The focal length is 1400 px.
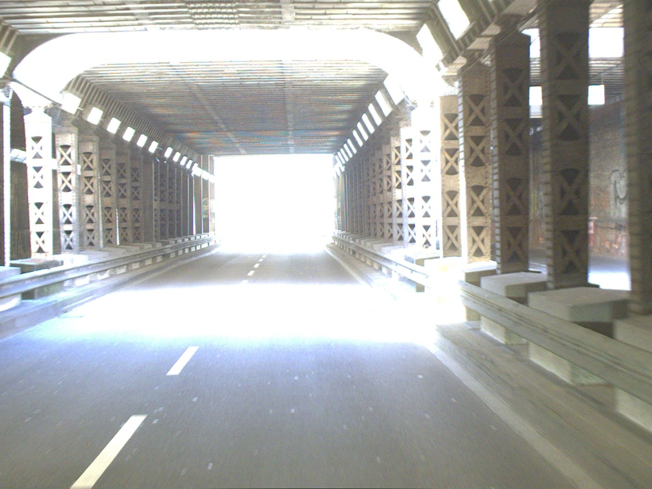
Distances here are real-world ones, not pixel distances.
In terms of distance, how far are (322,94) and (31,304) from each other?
1503 cm

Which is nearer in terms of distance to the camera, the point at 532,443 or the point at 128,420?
the point at 532,443

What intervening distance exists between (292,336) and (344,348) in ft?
6.42

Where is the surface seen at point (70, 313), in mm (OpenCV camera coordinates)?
(-4454, 1194, 24258)

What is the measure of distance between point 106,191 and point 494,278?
1891 cm

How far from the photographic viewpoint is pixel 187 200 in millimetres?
57741

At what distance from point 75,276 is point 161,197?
21.7 meters

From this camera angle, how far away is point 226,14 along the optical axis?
22.0 m

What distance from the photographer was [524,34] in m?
17.0

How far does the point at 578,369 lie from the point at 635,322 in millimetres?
613

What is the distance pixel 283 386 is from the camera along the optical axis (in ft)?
42.6

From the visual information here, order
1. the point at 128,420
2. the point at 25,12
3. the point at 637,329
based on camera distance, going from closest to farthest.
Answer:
the point at 637,329 < the point at 128,420 < the point at 25,12

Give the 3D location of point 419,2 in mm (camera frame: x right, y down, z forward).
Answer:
(1389, -3593, 20869)

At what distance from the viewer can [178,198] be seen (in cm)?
5425

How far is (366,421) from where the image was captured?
10886 millimetres

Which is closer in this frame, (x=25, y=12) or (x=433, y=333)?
(x=433, y=333)

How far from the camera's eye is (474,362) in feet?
47.6

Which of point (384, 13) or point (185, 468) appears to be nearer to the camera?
point (185, 468)

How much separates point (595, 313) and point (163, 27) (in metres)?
13.6

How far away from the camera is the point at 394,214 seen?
4222 centimetres

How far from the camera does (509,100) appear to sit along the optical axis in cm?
1692

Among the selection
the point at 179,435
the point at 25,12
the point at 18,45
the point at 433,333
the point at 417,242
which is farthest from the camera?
the point at 417,242

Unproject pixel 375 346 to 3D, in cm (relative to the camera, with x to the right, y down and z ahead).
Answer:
(61, 126, 1734)
